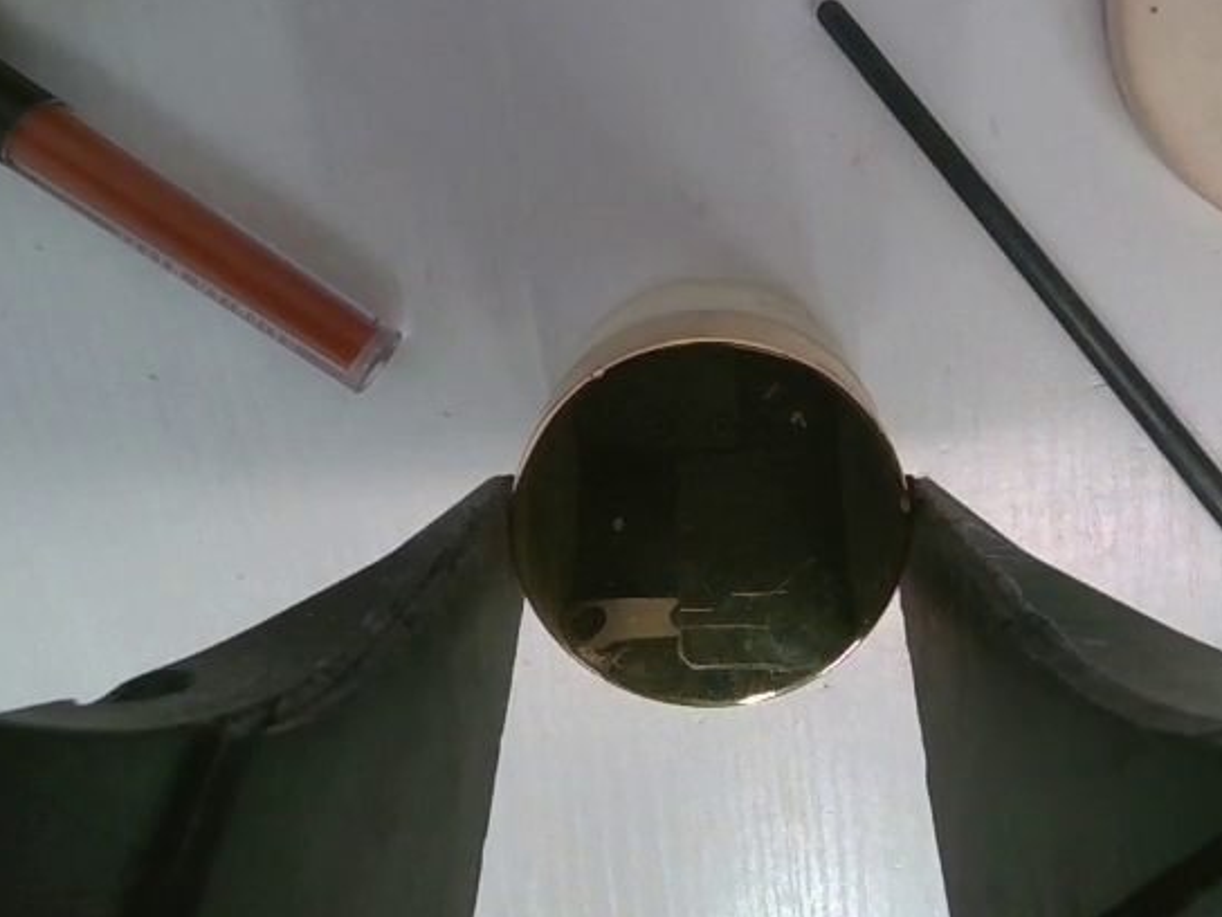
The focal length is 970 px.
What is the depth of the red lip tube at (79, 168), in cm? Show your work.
True size ≈ 1.2 cm
Opposite edges: (61, 196), (102, 135)
Apparent size = √((102 - 61)² + (196 - 135)²) = 73 px
Distance = focal length · true size / apparent size = 970 · 1.2 / 73 = 15.9 cm
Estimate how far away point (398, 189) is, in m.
0.165
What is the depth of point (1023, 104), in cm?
16.2
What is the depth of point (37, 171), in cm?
15.2
